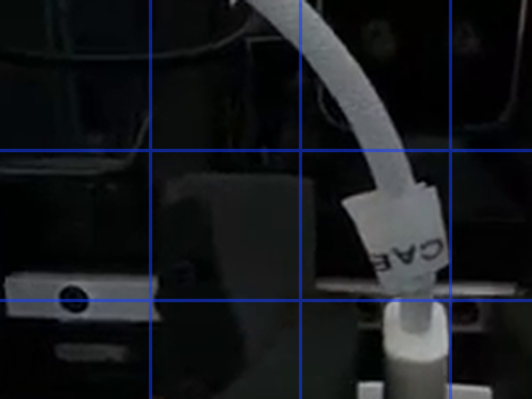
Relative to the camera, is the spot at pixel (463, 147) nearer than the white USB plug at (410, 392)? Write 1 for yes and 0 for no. 0
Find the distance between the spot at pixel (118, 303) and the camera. 19 cm
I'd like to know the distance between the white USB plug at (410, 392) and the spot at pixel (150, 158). 10 cm
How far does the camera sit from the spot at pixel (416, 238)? 11 cm
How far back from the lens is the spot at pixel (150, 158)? 19 cm
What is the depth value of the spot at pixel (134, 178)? 19 cm
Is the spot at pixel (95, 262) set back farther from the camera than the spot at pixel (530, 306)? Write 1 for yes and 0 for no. 1
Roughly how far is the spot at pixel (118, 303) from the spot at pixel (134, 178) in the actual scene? 3 cm
